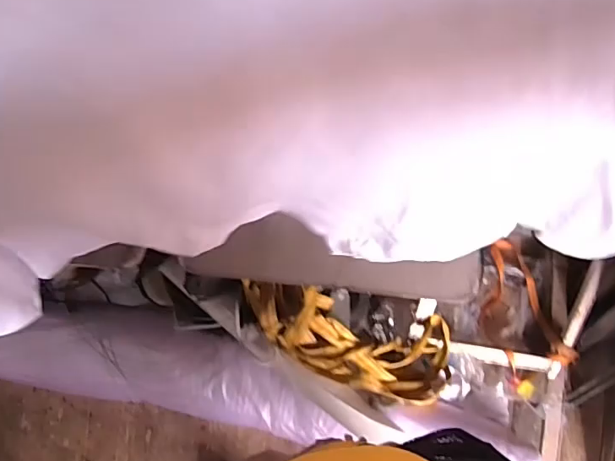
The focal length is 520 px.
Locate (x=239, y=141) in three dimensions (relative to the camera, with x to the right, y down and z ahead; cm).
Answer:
(-4.4, -5.8, 33.1)

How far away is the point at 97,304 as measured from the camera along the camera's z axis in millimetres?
1294

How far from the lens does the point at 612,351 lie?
1.409 m

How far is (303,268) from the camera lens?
66.5cm

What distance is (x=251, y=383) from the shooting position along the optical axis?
1199 millimetres

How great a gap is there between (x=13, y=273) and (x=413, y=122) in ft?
1.199

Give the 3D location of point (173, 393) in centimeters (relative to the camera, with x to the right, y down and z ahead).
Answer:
(-34.2, 40.2, 123.5)

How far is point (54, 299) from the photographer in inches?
50.97

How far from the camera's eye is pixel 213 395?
1.221 meters

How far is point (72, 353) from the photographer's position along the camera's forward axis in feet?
3.961

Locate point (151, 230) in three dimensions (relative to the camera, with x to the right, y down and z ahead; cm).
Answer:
(-14.4, -0.3, 46.8)

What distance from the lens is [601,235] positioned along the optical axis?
0.424 meters

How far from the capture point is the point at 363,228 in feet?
1.578
